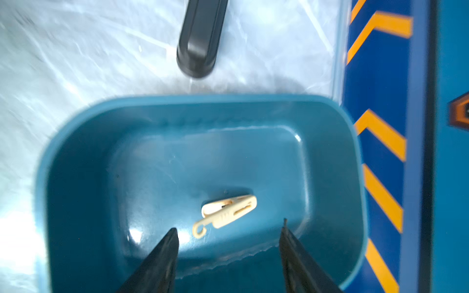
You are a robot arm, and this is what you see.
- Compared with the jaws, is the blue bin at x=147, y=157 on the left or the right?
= left
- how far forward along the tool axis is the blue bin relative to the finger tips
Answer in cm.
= 7.5
